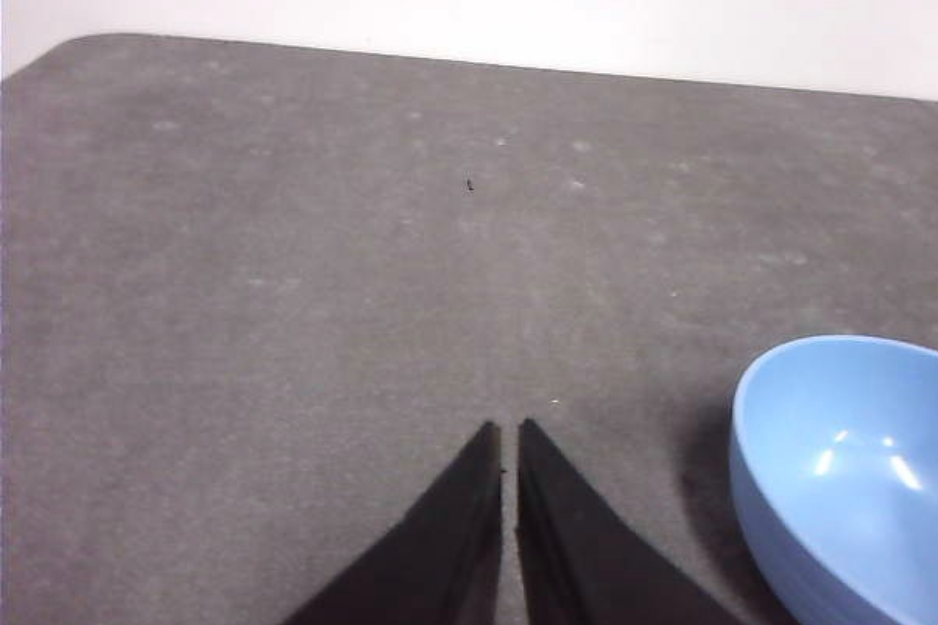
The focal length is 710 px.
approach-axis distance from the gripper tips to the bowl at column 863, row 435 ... 13.6 cm
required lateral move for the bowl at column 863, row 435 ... Right
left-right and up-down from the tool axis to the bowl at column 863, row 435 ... Right 13.9 cm, down 8.8 cm
